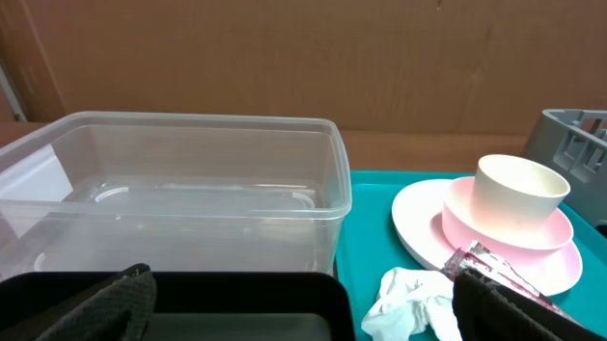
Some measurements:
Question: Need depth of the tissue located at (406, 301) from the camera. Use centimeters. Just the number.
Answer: 22.4

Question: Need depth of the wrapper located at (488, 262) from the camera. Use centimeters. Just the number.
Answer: 24.1

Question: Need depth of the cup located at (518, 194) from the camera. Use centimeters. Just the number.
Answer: 27.4

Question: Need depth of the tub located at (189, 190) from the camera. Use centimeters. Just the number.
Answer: 41.5

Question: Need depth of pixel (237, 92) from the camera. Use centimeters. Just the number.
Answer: 57.9

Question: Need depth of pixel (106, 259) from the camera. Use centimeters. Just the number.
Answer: 27.3

